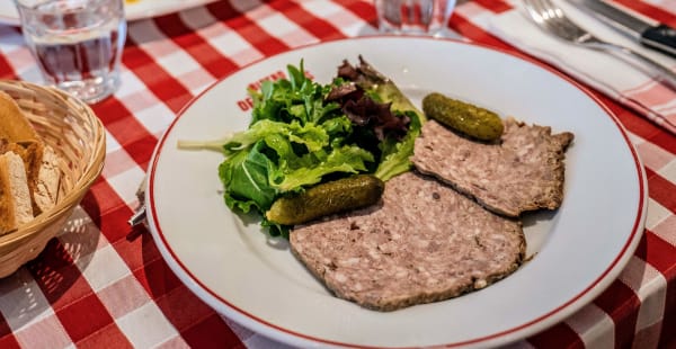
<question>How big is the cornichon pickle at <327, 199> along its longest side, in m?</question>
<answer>0.058 metres.</answer>
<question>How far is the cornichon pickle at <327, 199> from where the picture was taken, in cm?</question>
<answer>47.6 centimetres.</answer>
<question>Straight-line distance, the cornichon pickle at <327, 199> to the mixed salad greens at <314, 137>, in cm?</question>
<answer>4.4 centimetres.</answer>
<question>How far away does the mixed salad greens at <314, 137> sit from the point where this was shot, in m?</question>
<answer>0.507 metres.</answer>
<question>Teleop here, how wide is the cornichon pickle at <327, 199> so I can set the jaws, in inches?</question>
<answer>0.6 inches.</answer>
